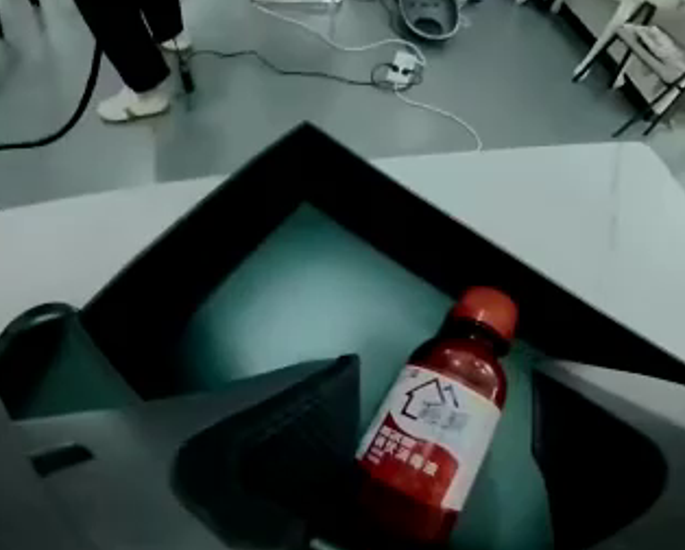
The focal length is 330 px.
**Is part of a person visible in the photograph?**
Yes, a person's legs and feet are visible.

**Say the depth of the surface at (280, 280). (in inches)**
7.5 inches

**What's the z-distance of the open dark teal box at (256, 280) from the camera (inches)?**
7.5 inches

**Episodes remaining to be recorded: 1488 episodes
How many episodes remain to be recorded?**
There are 1488 episodes remaining to be recorded.

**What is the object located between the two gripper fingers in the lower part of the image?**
It is a red bottle with a white and red label.

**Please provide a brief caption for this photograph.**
Gripper above an open container

